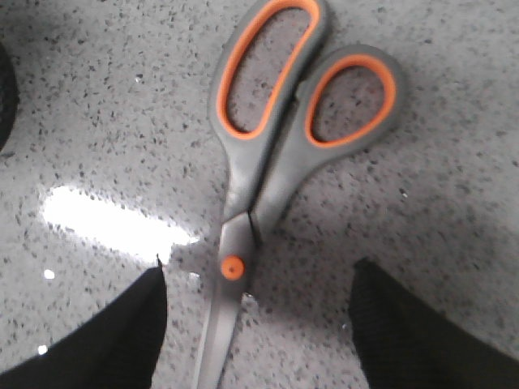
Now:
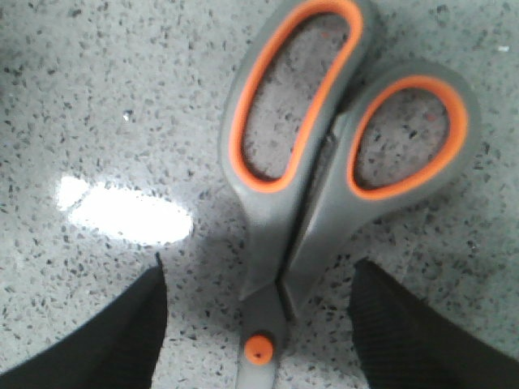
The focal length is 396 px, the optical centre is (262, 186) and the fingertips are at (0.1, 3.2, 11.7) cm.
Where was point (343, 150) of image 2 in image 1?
[303, 108]
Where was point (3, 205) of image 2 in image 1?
[33, 144]
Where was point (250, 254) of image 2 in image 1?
[229, 189]
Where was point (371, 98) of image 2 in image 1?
[325, 70]
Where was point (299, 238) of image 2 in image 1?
[268, 178]
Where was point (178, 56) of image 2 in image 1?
[181, 34]
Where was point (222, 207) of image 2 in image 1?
[208, 154]
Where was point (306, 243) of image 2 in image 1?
[274, 182]
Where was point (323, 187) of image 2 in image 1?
[287, 137]
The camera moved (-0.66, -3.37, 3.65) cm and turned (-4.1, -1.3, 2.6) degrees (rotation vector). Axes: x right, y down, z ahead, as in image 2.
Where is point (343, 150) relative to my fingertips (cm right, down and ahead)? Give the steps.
Match in image 1: (303, 108)
Lens distortion: small
With the camera's turn undone = (303, 108) rotated by (4.1, 1.3, -2.6) degrees = (309, 76)
Shift in y = 76 - 150 = -74 px
Pixels from centre = 76 - 186 = -110 px
Depth = (focal length * move down - pixels from centre * move ahead) / shift = (396 * (-3.37) - (-110) * 3.65) / (-74) = (-1334.52 - (-401.5)) / (-74) = -933.02 / (-74) = 12.6 cm
Right of the camera = (x - centre x) * depth / focal length = (343 - 262) * 12.6 / 396 = 2.6 cm
Down from the camera = (y - centre y) * depth / focal length = (150 - 186) * 12.6 / 396 = -1.1 cm
From the fingertips = (right, down, depth) - fingertips = (2.6, -1.1, 12.6) - (0.1, 3.2, 11.7) = (2.5, -4.3, 0.9) cm
Between the fingers? no
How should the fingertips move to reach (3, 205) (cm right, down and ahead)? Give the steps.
Match in image 1: (33, 144)
Lens distortion: small
With the camera's turn undone = (33, 144) rotated by (4.1, 1.3, -2.6) degrees = (41, 126)
Shift in y = 126 - 205 = -79 px
Pixels from centre = 126 - 186 = -60 px
Depth = (focal length * move down - pixels from centre * move ahead) / shift = (396 * (-3.37) - (-60) * 3.65) / (-79) = (-1334.52 - (-219)) / (-79) = -1115.52 / (-79) = 14.1 cm
Right of the camera = (x - centre x) * depth / focal length = (3 - 262) * 14.1 / 396 = -9.2 cm
Down from the camera = (y - centre y) * depth / focal length = (205 - 186) * 14.1 / 396 = 0.7 cm
From the fingertips = (right, down, depth) - fingertips = (-9.2, 0.7, 14.1) - (0.1, 3.2, 11.7) = (-9.3, -2.5, 2.4) cm
Between the fingers? no
